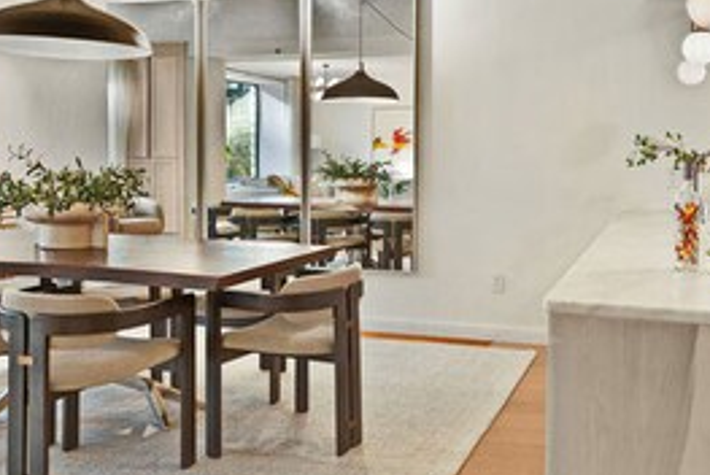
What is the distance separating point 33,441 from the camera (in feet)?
9.14

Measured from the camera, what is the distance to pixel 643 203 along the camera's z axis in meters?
4.36

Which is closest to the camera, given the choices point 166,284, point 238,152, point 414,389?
point 166,284

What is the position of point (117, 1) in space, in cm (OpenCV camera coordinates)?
(-169, -176, 575)

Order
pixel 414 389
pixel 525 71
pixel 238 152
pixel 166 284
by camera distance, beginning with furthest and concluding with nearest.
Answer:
pixel 238 152 > pixel 525 71 > pixel 414 389 > pixel 166 284

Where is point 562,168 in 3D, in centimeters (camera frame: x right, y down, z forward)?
(132, -43, 457)

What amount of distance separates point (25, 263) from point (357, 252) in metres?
2.36

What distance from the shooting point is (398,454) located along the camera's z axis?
3.14 meters

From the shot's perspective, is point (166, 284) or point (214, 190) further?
point (214, 190)

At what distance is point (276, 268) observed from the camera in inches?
122

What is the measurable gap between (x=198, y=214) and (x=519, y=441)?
320 centimetres

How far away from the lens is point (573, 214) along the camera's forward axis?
15.0ft

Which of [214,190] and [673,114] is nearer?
[673,114]

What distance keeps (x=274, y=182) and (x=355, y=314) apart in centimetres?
240

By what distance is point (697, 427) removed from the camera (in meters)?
1.58

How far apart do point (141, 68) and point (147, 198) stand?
37.2 inches

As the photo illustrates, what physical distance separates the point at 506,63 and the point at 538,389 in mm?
2054

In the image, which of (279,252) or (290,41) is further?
(290,41)

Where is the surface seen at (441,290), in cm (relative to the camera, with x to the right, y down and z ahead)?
(60, 33, 502)

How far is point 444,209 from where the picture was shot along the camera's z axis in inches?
195

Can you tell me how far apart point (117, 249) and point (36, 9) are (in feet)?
3.58

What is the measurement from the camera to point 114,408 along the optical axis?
3844mm

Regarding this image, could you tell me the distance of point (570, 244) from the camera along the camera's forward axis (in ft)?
15.1
